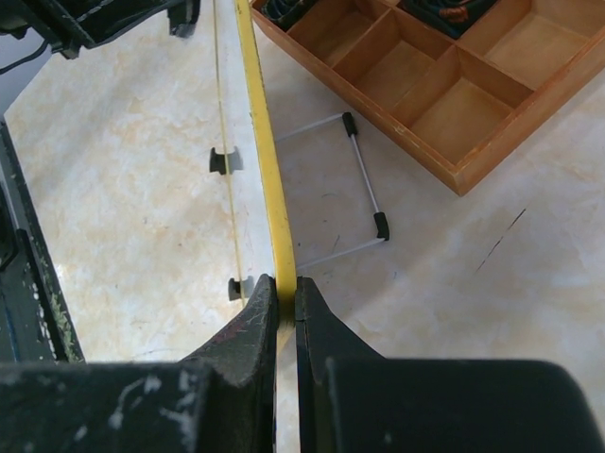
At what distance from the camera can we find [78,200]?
24.22 inches

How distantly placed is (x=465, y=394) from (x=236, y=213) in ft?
1.418

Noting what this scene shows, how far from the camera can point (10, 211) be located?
681mm

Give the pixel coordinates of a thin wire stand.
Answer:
(367, 186)

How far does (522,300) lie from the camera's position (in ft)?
1.026

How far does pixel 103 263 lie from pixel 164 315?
0.465 ft

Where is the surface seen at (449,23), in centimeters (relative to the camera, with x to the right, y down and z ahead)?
(12.8, -17.7, 35.4)

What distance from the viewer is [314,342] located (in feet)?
0.279

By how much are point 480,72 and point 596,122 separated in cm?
10.0

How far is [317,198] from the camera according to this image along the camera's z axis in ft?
1.388

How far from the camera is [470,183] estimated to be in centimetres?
34.5

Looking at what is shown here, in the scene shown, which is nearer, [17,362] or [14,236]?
[17,362]

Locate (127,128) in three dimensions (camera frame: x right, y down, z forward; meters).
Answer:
(-0.263, -0.147, 0.610)

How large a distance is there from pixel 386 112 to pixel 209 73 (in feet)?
1.000

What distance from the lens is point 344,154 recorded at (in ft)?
1.391

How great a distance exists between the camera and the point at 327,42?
0.472m

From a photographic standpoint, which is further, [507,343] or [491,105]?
[491,105]

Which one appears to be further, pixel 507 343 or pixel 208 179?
pixel 208 179
